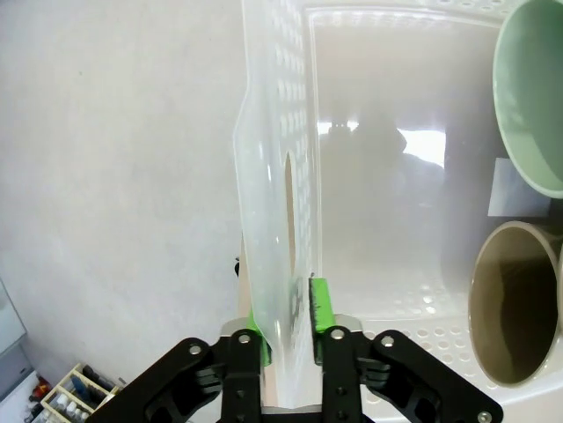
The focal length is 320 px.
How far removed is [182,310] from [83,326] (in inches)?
44.06

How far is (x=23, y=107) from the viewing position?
1379 mm

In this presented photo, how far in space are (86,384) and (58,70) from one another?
8.875 feet

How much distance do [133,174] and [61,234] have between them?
2.729 ft

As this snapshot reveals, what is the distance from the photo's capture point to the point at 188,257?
1.379 m

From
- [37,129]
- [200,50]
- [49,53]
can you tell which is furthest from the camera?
[37,129]

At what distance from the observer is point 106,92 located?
3.937 feet

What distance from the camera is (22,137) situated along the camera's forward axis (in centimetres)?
145.8

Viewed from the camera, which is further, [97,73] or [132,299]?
[132,299]

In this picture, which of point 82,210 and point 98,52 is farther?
point 82,210

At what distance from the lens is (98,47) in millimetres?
1129

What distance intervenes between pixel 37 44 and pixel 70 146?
2.245 ft

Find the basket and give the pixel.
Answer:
(273,194)

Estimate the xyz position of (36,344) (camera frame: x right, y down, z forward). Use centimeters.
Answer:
(-275.4, 144.4, 260.2)

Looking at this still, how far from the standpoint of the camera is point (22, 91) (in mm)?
1344

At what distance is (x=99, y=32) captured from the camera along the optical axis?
110.1 cm

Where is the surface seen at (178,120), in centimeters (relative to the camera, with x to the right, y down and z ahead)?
(-40.0, -36.9, 115.4)

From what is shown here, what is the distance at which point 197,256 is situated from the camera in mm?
1362
